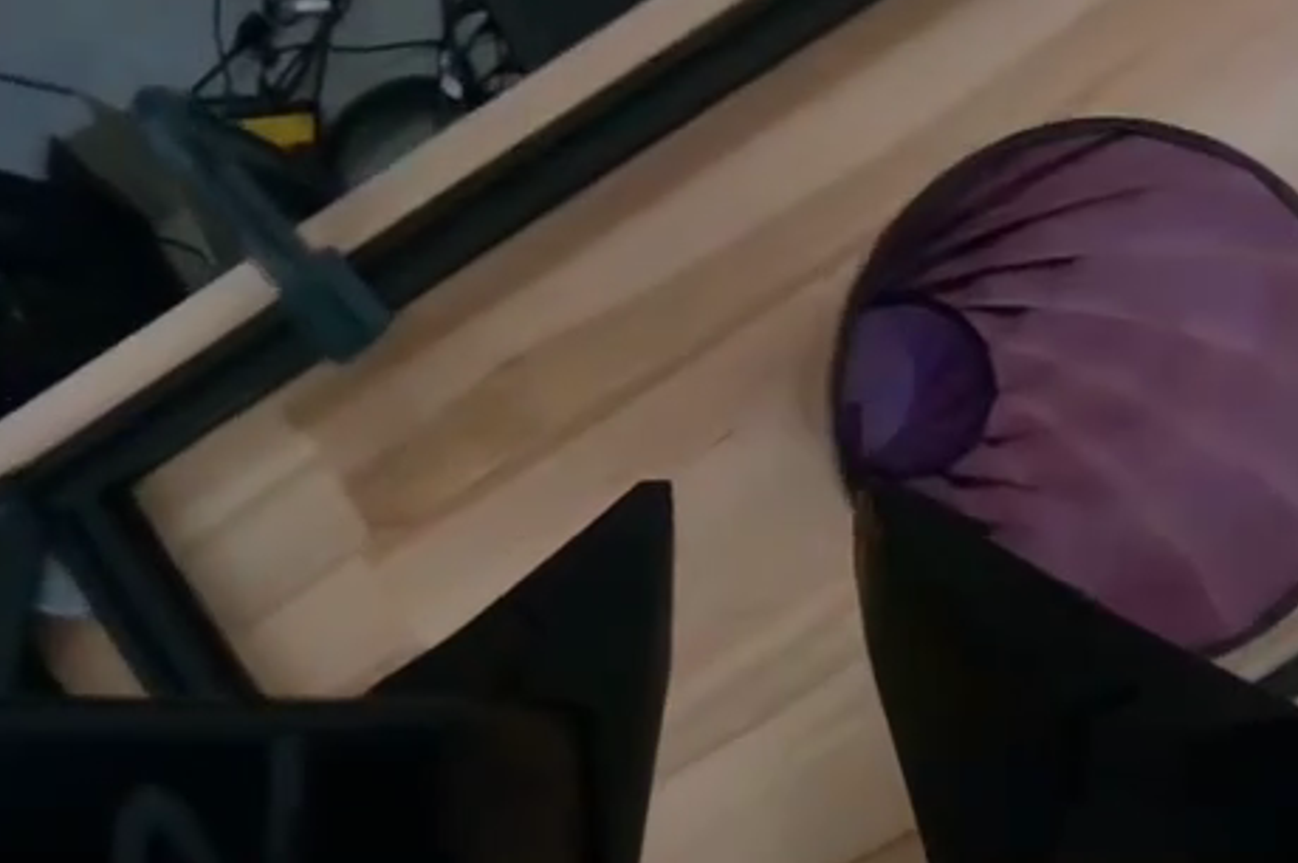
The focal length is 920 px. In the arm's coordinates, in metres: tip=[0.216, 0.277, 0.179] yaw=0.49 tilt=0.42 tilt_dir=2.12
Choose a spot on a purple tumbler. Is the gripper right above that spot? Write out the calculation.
Purple tumbler: at (1031, 399)
Spot straight below the gripper: (746, 474)
Error right in the image ≈ 0.085 m
Error up in the image ≈ 0.023 m
Image right, in the arm's axes = (cos(yaw), sin(yaw)) = (cos(0.49), sin(0.49)) = (0.882, 0.471)
Image up, in the arm's axes = (-sin(yaw), cos(yaw)) = (-0.471, 0.882)
Move = error right · image right + error up · image up = 0.085 · (0.882, 0.471) + 0.023 · (-0.471, 0.882) = (0.064, 0.060) m
Target = tip + move = (0.216, 0.277) + (0.064, 0.060) = (0.280, 0.337) m
Length of the move = √(0.064² + 0.060²) = 0.088 m
Lined up (within 0.02 m)? 0.088 ≥ 0.02, so no
